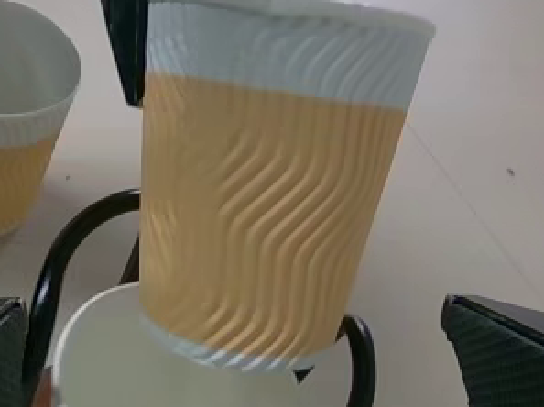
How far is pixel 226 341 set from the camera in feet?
0.571

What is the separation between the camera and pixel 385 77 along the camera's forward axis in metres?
0.156

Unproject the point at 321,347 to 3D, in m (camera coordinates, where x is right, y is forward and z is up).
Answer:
(0.012, 0.180, -0.036)

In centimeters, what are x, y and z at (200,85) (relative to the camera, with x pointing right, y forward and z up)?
(-1.5, 15.3, 2.5)

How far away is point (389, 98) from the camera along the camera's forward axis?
0.523ft

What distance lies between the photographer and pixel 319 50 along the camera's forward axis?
0.482 ft

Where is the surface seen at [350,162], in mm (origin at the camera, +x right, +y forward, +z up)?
(16, 160, 9)

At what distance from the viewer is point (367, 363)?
0.635ft

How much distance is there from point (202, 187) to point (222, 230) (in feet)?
0.035

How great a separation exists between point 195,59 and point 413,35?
0.045 metres

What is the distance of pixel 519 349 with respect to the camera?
0.089 metres

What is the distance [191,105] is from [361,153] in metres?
0.038

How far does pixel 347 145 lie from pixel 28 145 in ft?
0.522

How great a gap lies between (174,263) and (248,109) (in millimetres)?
44

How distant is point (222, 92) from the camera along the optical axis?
0.498ft

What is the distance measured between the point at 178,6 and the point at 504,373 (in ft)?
0.318

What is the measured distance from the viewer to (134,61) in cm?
17.6

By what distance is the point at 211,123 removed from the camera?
6.11 inches
